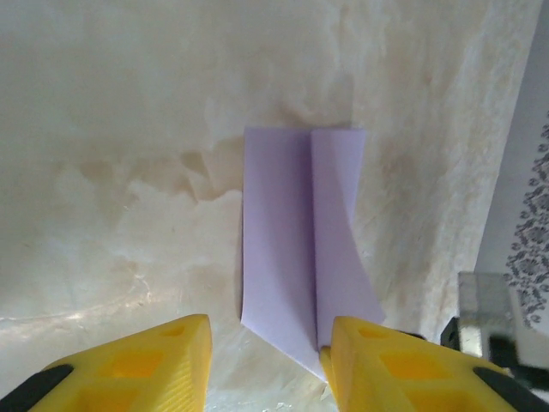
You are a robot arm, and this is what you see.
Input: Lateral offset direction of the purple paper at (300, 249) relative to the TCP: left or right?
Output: right
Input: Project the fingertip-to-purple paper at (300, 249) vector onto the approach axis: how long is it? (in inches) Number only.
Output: 3.9
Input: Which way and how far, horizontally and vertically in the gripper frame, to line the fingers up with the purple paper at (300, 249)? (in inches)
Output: right 0.7, then down 1.5
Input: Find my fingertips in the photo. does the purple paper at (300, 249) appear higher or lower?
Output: higher
